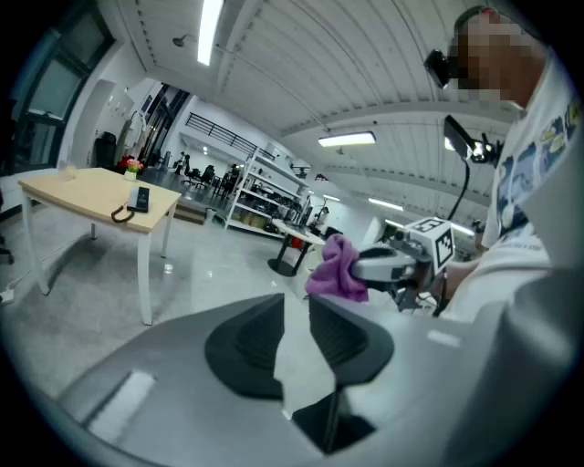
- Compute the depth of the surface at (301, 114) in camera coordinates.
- 222.2 centimeters
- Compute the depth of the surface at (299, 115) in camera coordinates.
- 226.9 centimeters
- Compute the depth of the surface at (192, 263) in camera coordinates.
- 138.5 centimeters
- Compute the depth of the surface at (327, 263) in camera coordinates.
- 19.1 centimeters
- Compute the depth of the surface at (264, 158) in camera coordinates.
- 275.2 centimeters
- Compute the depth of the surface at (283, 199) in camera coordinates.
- 349.5 centimeters
